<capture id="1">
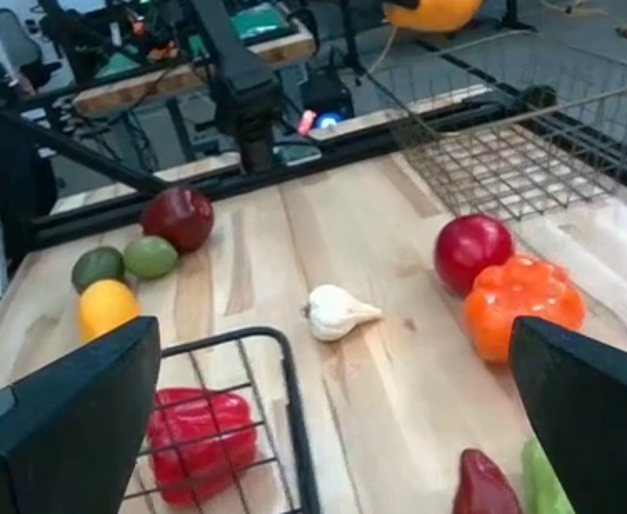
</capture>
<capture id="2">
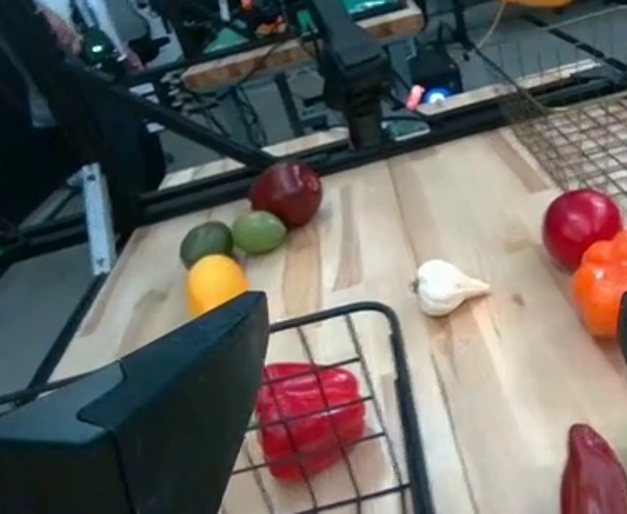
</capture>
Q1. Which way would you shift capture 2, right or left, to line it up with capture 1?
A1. left

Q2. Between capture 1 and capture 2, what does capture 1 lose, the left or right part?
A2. left

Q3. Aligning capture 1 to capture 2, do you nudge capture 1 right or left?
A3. right

